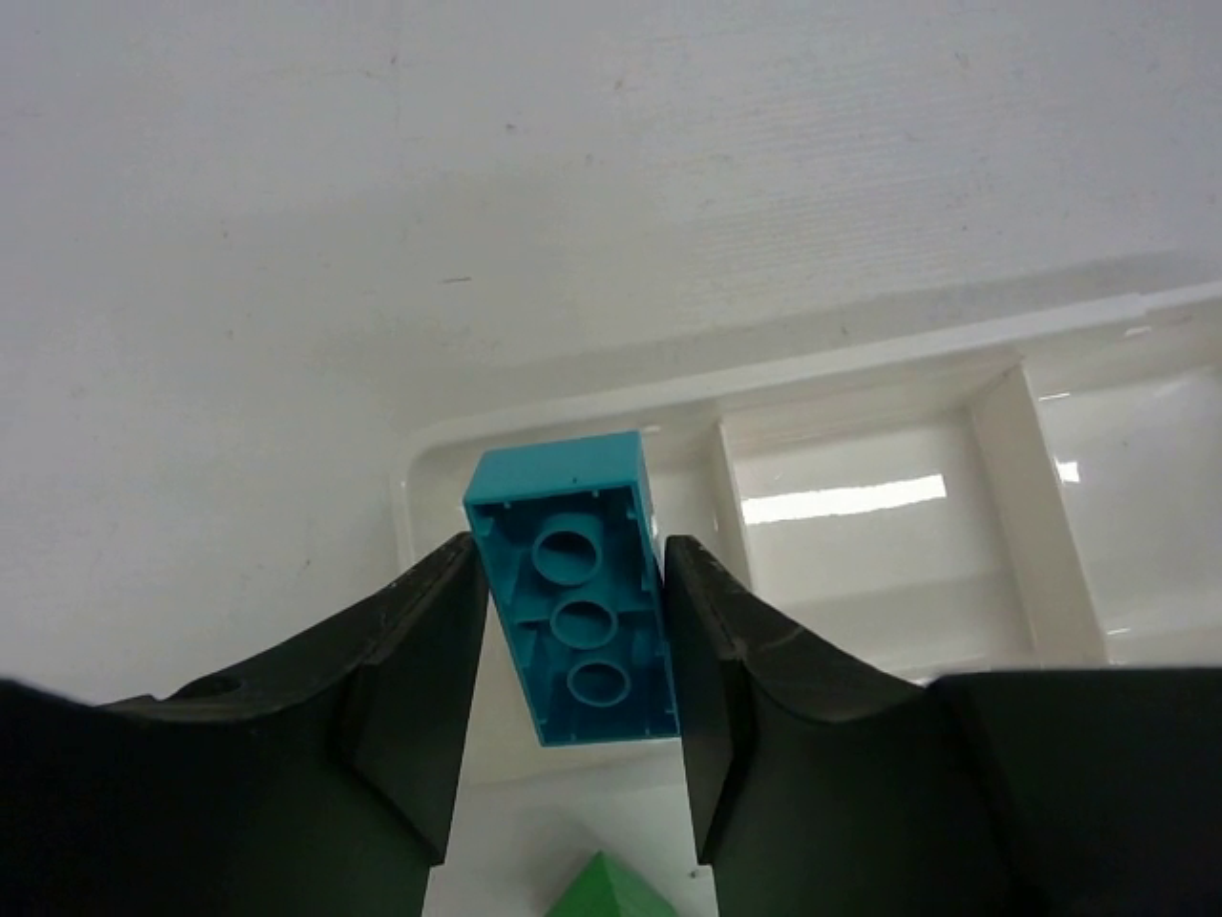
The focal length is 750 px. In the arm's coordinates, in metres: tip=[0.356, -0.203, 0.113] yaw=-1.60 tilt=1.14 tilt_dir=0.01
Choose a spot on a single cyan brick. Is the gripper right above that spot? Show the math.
Single cyan brick: pixel (575, 608)
Where the gripper would land: (585, 550)
Error right in the image ≈ -0.002 m
Error up in the image ≈ -0.012 m
Image right, in the arm's axes = (cos(yaw), sin(yaw)) = (cos(-1.60), sin(-1.60)) = (-0.029, -1.000)
Image up, in the arm's axes = (-sin(yaw), cos(yaw)) = (1.000, -0.029)
Move = error right · image right + error up · image up = -0.002 · (-0.029, -1.000) + (-0.012) · (1.000, -0.029) = (-0.012, 0.002) m
Target = tip + move = (0.356, -0.203) + (-0.012, 0.002) = (0.344, -0.201) m
Length of the move = √((-0.012)² + 0.002²) = 0.012 m
Lined up (within 0.02 m)? 0.012 < 0.02, so yes
